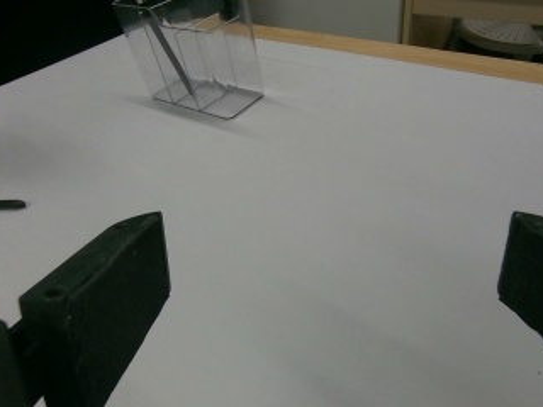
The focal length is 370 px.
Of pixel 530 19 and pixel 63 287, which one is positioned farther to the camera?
pixel 530 19

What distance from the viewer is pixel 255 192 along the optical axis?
285mm

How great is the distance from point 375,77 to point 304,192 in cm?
19.6

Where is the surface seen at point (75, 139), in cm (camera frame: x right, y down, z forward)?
(-19.7, -6.4, 38.5)

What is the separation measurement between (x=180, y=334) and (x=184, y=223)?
0.290 feet

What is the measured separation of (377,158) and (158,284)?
0.789 feet

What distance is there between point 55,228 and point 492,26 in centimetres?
199.1

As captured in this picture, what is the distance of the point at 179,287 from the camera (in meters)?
0.230

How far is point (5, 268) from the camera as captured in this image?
265 mm

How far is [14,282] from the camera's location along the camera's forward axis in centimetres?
25.4

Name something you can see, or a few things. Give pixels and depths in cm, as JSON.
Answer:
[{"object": "holder", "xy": [195, 58], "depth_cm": 33.6}]

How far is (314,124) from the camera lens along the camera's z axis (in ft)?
1.122

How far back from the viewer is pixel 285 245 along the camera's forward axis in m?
0.241

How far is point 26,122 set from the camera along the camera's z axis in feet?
1.406

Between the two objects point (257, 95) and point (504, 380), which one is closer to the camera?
point (504, 380)

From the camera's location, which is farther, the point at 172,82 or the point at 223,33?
the point at 172,82

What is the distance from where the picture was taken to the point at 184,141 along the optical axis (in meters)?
0.353

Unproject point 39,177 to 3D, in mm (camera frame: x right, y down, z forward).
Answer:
(-207, -24, 344)
